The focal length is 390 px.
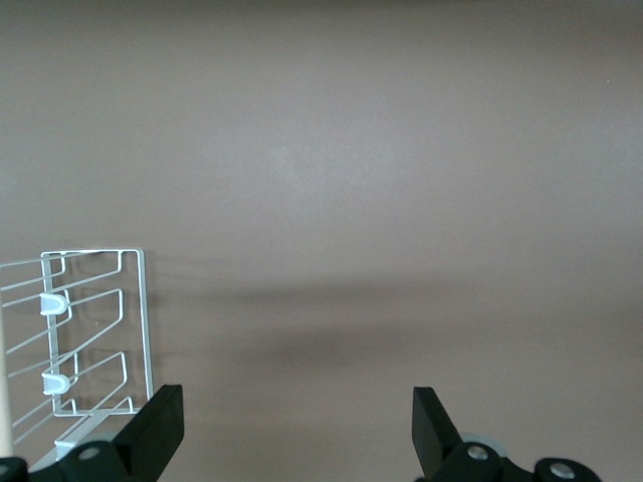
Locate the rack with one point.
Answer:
(94, 332)

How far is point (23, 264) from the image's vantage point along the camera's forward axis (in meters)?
0.521

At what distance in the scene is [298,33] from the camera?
0.500 metres

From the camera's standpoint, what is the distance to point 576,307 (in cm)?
52.7

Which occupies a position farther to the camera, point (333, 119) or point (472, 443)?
point (333, 119)

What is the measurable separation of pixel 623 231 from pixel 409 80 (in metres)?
0.352

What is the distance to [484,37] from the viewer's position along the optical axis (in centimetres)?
50.0

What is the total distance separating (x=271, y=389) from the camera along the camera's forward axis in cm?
53.6

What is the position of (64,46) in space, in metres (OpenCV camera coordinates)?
(-0.337, -0.258, 0.501)

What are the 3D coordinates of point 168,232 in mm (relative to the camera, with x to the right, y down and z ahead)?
(-209, -17, 520)

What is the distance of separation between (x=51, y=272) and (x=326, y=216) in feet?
1.236

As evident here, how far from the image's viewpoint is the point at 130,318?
0.527 metres

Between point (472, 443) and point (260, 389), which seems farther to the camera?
point (260, 389)

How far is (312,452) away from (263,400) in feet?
0.335

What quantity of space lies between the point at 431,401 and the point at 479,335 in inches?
17.25

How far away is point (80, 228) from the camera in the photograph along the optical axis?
51.9 cm

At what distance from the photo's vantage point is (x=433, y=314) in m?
0.528
